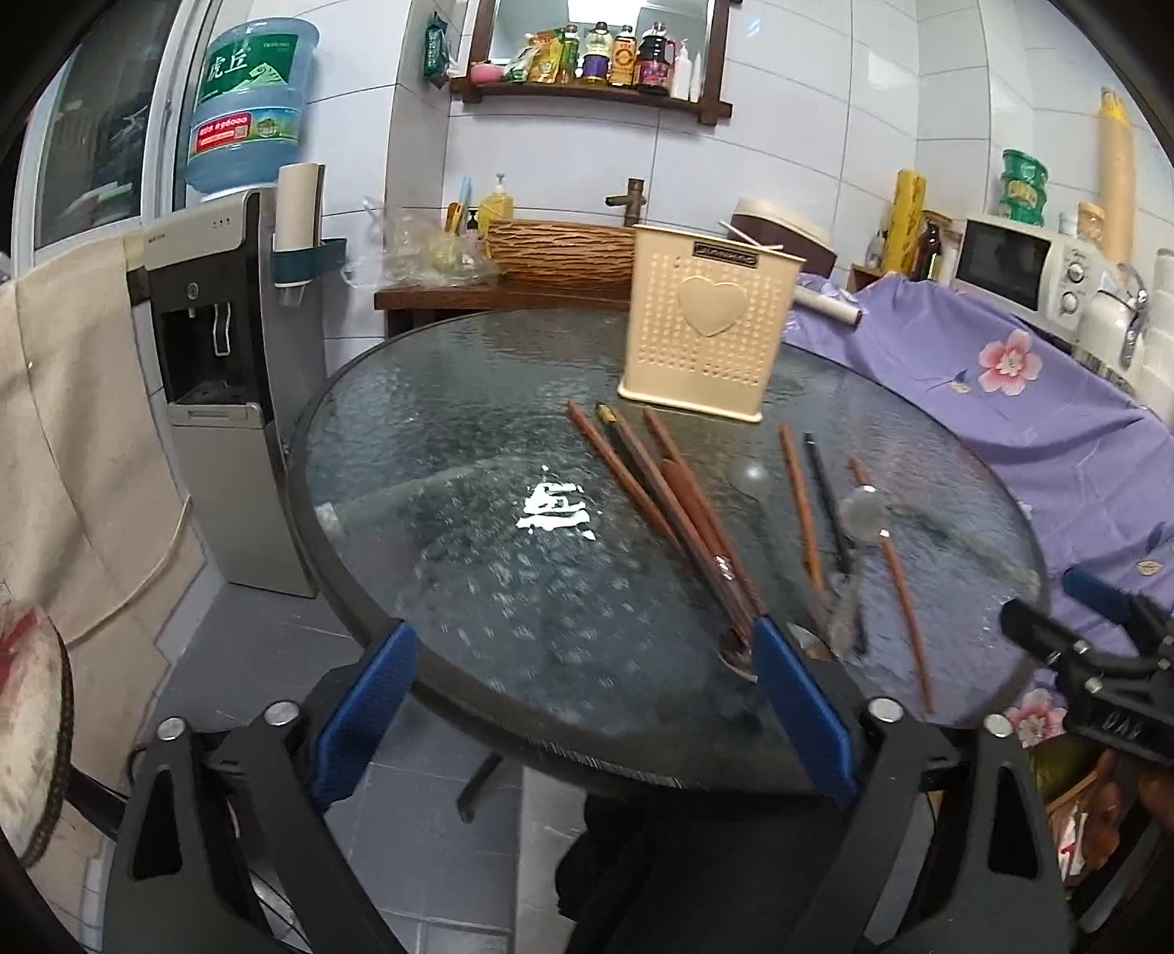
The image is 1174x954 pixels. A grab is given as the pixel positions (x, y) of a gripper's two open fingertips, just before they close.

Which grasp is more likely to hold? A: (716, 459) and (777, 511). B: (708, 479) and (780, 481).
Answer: B

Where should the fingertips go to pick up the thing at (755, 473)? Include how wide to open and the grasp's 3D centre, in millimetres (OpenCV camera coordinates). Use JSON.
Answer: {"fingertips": [[710, 492], [776, 476]], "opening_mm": 65, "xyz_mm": [108, -6, 293]}

